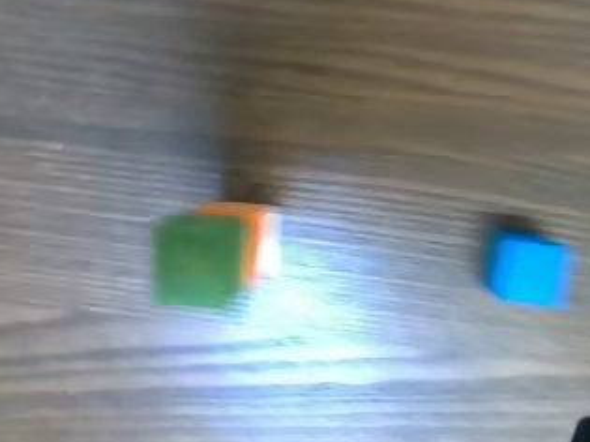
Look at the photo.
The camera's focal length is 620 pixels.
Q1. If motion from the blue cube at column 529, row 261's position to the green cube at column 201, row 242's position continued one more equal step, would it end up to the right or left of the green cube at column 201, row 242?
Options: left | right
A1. left

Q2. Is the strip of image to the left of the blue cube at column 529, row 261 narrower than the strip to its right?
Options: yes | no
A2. no

